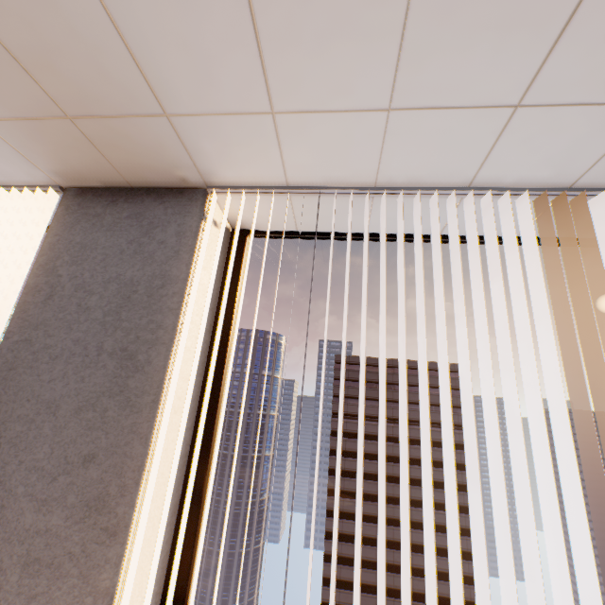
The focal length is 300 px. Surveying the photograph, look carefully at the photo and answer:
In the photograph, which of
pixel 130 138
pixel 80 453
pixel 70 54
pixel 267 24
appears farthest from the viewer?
pixel 130 138

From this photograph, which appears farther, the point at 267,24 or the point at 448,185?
the point at 448,185

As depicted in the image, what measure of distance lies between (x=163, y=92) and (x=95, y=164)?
0.76 meters

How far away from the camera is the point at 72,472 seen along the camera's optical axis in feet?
4.57

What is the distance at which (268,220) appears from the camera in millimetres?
2129

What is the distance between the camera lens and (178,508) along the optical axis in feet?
5.55

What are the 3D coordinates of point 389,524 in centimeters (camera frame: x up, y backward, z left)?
(-3531, -4819, -1393)

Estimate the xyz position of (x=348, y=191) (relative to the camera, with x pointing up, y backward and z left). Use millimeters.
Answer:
(636, -1733, -263)

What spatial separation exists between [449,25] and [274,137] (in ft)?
2.56

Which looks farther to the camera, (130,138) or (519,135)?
(130,138)

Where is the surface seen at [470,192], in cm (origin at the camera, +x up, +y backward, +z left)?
(60, -165, -92)

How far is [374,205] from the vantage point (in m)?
1.87

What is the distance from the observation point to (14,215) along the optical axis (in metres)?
2.37

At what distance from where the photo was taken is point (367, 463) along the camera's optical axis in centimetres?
5131

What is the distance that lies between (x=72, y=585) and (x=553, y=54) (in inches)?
107

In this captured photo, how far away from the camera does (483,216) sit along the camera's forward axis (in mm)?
1879

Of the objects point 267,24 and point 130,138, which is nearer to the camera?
point 267,24

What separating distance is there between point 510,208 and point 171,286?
201cm

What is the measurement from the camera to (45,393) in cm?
153

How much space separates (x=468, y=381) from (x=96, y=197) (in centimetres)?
6234

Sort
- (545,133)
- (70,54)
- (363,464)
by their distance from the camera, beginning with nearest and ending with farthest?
(70,54) < (545,133) < (363,464)

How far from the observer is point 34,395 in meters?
1.53

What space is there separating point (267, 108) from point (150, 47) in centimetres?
47
